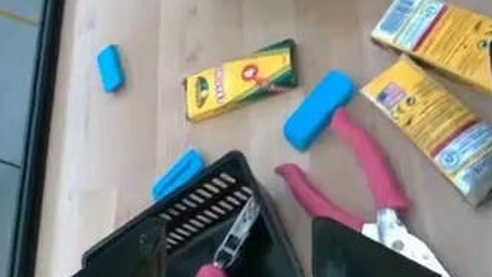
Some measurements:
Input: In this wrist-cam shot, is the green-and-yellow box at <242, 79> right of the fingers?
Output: Yes
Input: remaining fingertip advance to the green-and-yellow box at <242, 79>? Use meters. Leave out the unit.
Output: 0.275
